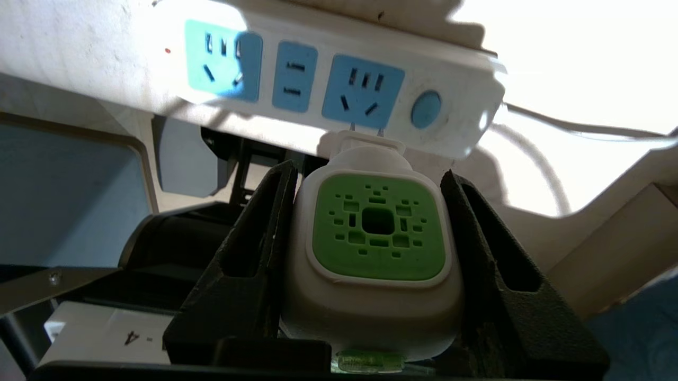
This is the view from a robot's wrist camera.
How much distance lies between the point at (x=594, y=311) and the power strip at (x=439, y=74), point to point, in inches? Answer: 50.4 inches
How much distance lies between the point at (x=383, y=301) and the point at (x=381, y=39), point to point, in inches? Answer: 5.1 inches
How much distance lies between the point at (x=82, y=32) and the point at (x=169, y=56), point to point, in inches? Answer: 2.6 inches
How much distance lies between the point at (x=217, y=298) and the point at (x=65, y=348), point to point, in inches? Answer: 12.0 inches
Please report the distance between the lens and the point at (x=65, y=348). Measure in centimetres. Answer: 27.3 centimetres
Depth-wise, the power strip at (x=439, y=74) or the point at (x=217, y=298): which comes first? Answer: the point at (x=217, y=298)
